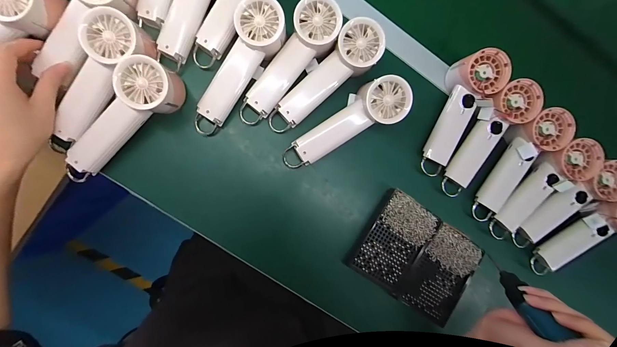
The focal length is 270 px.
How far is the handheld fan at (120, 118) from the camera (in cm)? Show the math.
Edges: (67, 173), (183, 81)
Real size: about 19.2 cm
Size in the image = sqrt((183 - 67)^2 + (173 - 81)^2) = 148 px
Distance = focal length * real size / size in the image = 270 * 19.2 / 148 = 35.0 cm
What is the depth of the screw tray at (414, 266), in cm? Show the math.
Edges: (364, 226), (464, 289)
Real size: about 18.3 cm
Size in the image = sqrt((464 - 364)^2 + (289 - 226)^2) = 118 px
Distance = focal length * real size / size in the image = 270 * 18.3 / 118 = 41.9 cm
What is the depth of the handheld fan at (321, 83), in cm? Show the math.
Edges: (374, 20), (278, 133)
Real size: about 21.0 cm
Size in the image = sqrt((374 - 278)^2 + (133 - 20)^2) = 148 px
Distance = focal length * real size / size in the image = 270 * 21.0 / 148 = 38.3 cm
